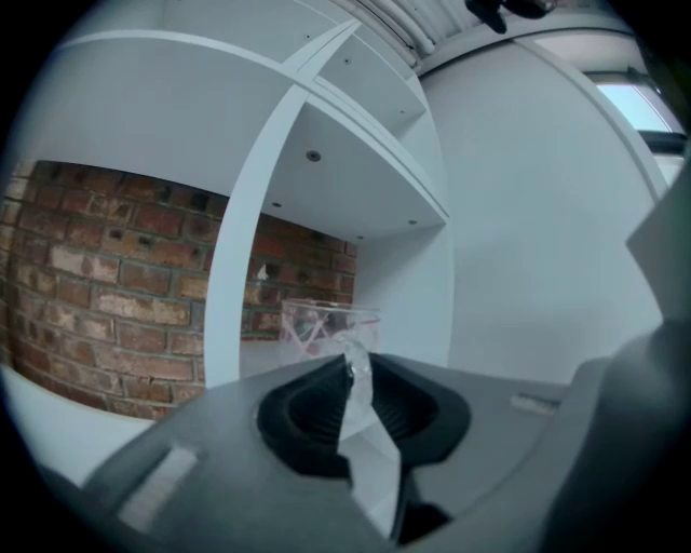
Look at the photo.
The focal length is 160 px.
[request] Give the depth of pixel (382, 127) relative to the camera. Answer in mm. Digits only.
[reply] 140
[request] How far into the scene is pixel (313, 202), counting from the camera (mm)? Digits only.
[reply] 231
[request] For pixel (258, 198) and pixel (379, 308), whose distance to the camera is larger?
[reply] pixel (379, 308)
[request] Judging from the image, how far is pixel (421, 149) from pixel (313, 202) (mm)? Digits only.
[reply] 290
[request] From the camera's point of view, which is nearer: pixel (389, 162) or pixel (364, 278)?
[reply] pixel (389, 162)
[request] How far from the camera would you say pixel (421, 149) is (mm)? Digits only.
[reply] 305
